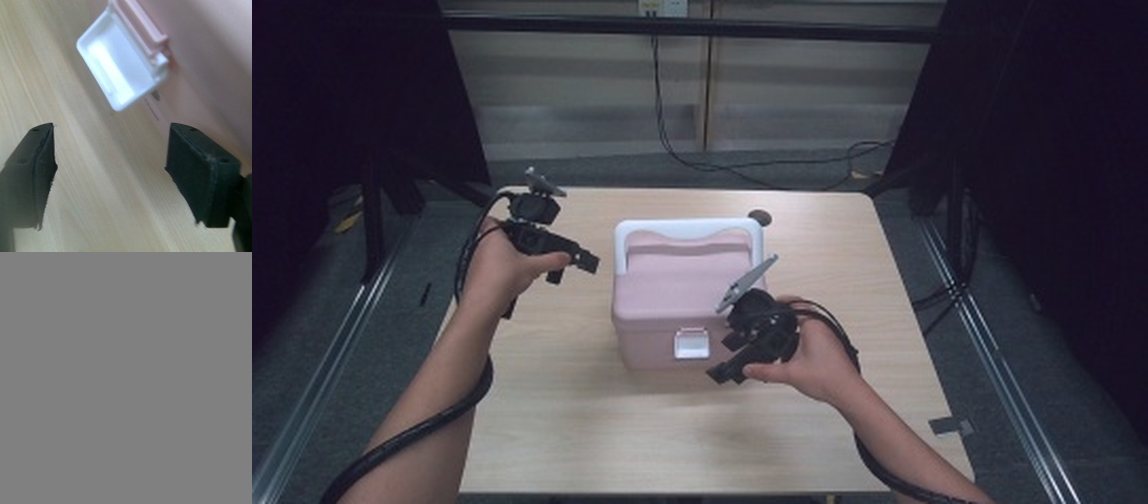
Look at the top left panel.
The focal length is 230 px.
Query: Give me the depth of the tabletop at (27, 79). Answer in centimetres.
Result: 22.6cm from the camera.
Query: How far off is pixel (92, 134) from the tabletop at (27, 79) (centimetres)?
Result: Approximately 9.2cm.
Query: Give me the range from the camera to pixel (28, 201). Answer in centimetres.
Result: The camera is 7.0cm from pixel (28, 201).
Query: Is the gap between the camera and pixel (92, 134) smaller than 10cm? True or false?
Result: false
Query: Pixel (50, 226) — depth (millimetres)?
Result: It's 197mm away.
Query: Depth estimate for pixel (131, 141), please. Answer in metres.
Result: Around 0.212m.
